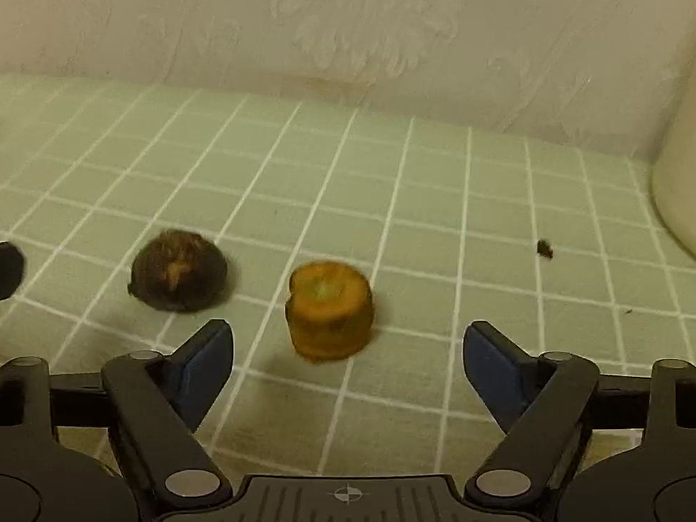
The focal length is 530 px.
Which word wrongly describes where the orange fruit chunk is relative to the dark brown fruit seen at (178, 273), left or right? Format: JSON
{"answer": "left"}
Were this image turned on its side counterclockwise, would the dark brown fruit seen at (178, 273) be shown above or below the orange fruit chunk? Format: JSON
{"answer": "below"}
